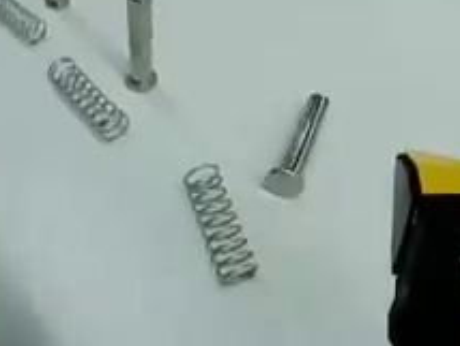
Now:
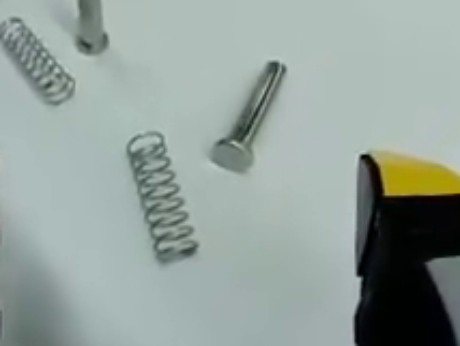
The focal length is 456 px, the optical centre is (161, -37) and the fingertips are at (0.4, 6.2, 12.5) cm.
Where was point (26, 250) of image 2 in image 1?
[89, 279]
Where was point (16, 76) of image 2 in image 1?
[68, 113]
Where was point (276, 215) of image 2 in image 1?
[325, 239]
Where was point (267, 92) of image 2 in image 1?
[312, 123]
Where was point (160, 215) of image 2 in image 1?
[220, 242]
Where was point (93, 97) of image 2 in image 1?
[146, 132]
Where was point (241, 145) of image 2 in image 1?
[293, 172]
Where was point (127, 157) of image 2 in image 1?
[184, 189]
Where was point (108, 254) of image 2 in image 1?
[171, 282]
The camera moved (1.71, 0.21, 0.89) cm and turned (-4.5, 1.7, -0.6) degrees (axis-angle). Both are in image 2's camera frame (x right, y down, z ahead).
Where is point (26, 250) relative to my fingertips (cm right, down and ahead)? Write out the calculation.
Match in image 1: (89, 279)
Lens distortion: too large to triangulate
Depth by eye ~ 13.7 cm
Right of the camera ~ -4.9 cm
Down from the camera ~ 10.5 cm
From the fingertips = (right, down, depth) - fingertips = (-4.9, 10.5, 13.7) - (0.4, 6.2, 12.5) = (-5.3, 4.3, 1.2) cm
Between the fingers? no
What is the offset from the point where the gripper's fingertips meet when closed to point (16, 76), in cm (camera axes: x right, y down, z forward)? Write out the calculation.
Match in image 1: (68, 113)
Lens distortion: too large to triangulate
Depth by eye ~ 21.0 cm
Right of the camera ~ -7.1 cm
Down from the camera ~ 5.5 cm
From the fingertips = (right, down, depth) - fingertips = (-7.1, 5.5, 21.0) - (0.4, 6.2, 12.5) = (-7.5, -0.7, 8.5) cm
Between the fingers? no
